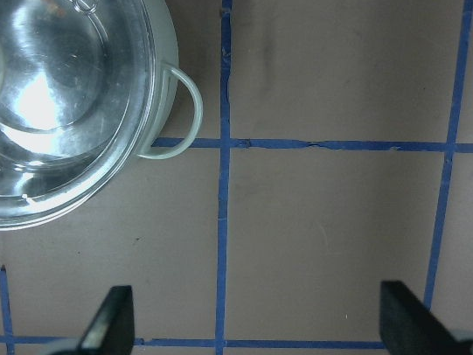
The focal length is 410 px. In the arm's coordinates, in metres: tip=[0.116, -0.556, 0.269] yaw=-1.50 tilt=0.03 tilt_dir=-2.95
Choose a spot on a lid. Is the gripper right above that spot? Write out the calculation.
Lid: at (46, 93)
Where the gripper would land: (234, 163)
Offset right in the picture ≈ -0.171 m
Offset up in the picture ≈ 0.078 m
Picture right, in the arm's axes = (cos(yaw), sin(yaw)) = (cos(-1.50), sin(-1.50)) = (0.071, -0.997)
Picture up, in the arm's axes = (-sin(yaw), cos(yaw)) = (0.997, 0.071)
Move = offset right × picture right + offset up × picture up = -0.171 × (0.071, -0.997) + 0.078 × (0.997, 0.071) = (0.066, 0.176) m
New position = tip + move = (0.116, -0.556) + (0.066, 0.176) = (0.182, -0.380) m
Distance to move = √(0.066² + 0.176²) = 0.188 m
Lined up (within 0.02 m)? 0.188 ≥ 0.02, so no
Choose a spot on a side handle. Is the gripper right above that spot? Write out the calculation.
Side handle: at (198, 102)
Where the gripper would land: (234, 163)
Offset right in the picture ≈ -0.028 m
Offset up in the picture ≈ 0.069 m
Picture right, in the arm's axes = (cos(yaw), sin(yaw)) = (cos(-1.50), sin(-1.50)) = (0.071, -0.997)
Picture up, in the arm's axes = (-sin(yaw), cos(yaw)) = (0.997, 0.071)
Move = offset right × picture right + offset up × picture up = -0.028 × (0.071, -0.997) + 0.069 × (0.997, 0.071) = (0.067, 0.033) m
New position = tip + move = (0.116, -0.556) + (0.067, 0.033) = (0.183, -0.523) m
Distance to move = √(0.067² + 0.033²) = 0.075 m
Lined up (within 0.02 m)? 0.075 ≥ 0.02, so no
